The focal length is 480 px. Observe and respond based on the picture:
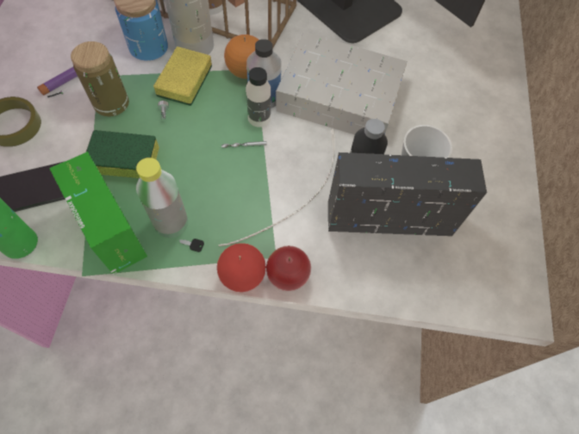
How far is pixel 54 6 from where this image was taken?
1.012m

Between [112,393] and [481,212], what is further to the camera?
[112,393]

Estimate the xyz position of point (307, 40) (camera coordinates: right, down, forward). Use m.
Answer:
(0.034, -0.338, 0.917)

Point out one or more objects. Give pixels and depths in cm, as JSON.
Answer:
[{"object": "sponge", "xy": [121, 151], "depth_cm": 81.6}, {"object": "box", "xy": [403, 194], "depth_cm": 68.1}, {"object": "bottle", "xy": [258, 97], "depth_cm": 82.0}]

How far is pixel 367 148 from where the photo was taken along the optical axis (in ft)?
2.502

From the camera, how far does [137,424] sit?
1350mm

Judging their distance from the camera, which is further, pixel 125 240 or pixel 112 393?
pixel 112 393

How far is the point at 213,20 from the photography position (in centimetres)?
101.3

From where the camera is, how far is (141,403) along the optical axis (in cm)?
137.4

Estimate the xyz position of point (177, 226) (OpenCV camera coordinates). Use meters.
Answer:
(-0.175, 0.015, 0.761)

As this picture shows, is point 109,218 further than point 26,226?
No

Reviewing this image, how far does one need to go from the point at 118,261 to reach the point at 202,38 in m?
0.460

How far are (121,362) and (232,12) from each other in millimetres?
1015

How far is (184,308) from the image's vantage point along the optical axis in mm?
1501

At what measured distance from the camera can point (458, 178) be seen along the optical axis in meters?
0.678

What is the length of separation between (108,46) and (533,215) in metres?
0.868

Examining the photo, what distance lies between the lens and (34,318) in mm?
1333

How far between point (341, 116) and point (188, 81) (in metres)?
0.291
